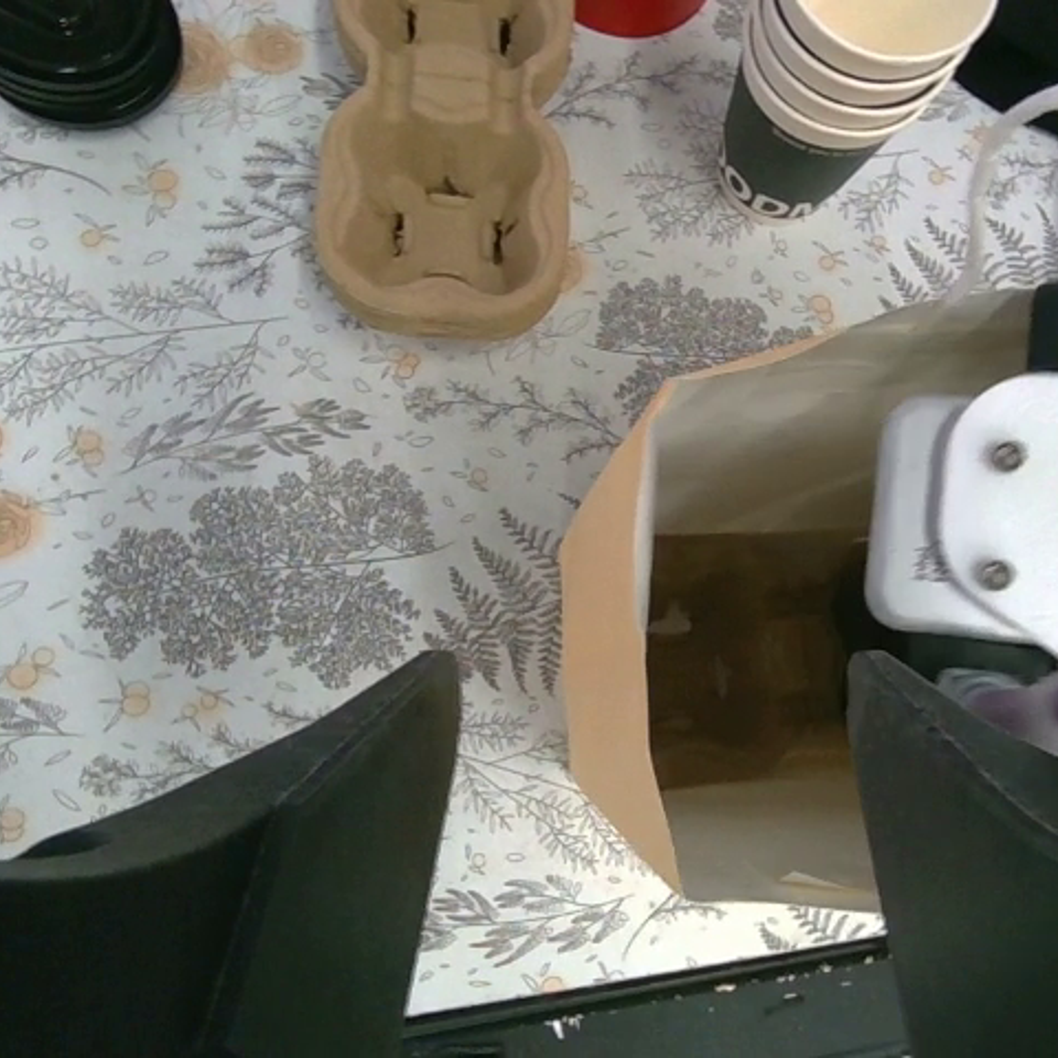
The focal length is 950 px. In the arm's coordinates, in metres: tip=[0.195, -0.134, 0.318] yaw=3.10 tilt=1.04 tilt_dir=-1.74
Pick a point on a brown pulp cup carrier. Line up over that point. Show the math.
Brown pulp cup carrier: pixel (444, 181)
Spot straight below the gripper: (526, 677)
Gap right in the picture ~ -0.045 m
Gap up in the picture ~ 0.227 m
Picture right, in the arm's axes = (cos(yaw), sin(yaw)) = (cos(3.10), sin(3.10)) = (-0.999, 0.042)
Picture up, in the arm's axes = (-sin(yaw), cos(yaw)) = (-0.042, -0.999)
Move = gap right * picture right + gap up * picture up = -0.045 * (-0.999, 0.042) + 0.227 * (-0.042, -0.999) = (0.035, -0.229) m
Goal = tip + move = (0.195, -0.134) + (0.035, -0.229) = (0.230, -0.363) m
Distance to move = sqrt(0.035**2 + (-0.229)**2) = 0.232 m
Lined up before the move (within 0.02 m)? 0.232 >= 0.02, so no
